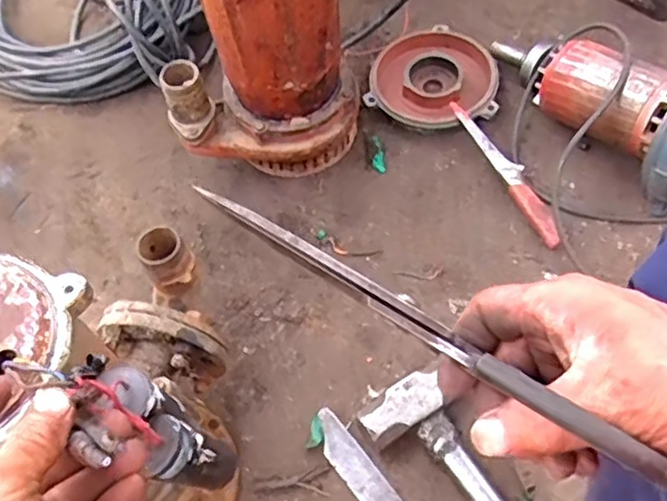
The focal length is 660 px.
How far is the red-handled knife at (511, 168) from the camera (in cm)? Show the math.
Opposite edges: (454, 102), (555, 248)
Real span across the line of sight: about 24.0 cm
Apparent span = sqrt((555 - 454)^2 + (248 - 102)^2) = 178 px
Distance from the camera = focal length * real span / apparent span = 660 * 24.0 / 178 = 89.0 cm
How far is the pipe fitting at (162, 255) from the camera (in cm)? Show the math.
Opposite edges: (149, 229), (184, 287)
Real span across the line of sight: about 7.1 cm
Apparent span = sqrt((184 - 149)^2 + (287 - 229)^2) = 68 px
Distance from the camera = focal length * real span / apparent span = 660 * 7.1 / 68 = 68.9 cm
